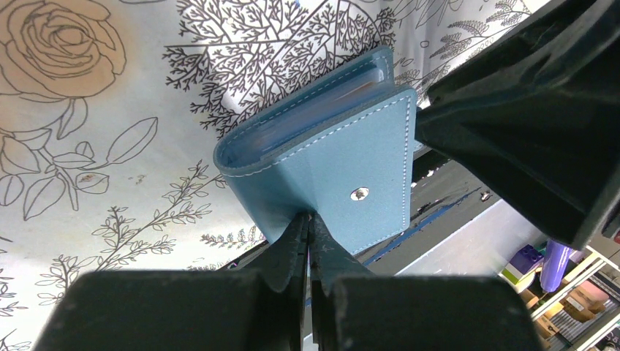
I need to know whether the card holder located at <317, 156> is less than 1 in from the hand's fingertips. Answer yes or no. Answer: No.
